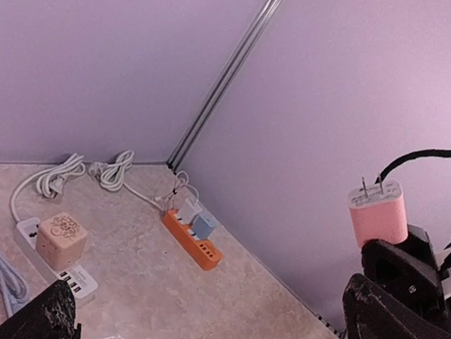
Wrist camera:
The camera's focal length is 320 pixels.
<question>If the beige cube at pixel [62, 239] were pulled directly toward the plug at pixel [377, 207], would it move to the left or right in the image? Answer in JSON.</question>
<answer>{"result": "right"}</answer>
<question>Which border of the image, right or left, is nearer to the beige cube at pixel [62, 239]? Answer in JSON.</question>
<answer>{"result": "left"}</answer>
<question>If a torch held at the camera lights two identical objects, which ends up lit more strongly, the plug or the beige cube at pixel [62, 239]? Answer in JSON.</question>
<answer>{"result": "the plug"}</answer>
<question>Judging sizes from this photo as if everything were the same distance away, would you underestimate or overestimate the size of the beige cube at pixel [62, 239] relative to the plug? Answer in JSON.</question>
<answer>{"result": "underestimate"}</answer>
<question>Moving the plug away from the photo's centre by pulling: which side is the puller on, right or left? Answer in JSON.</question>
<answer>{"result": "right"}</answer>
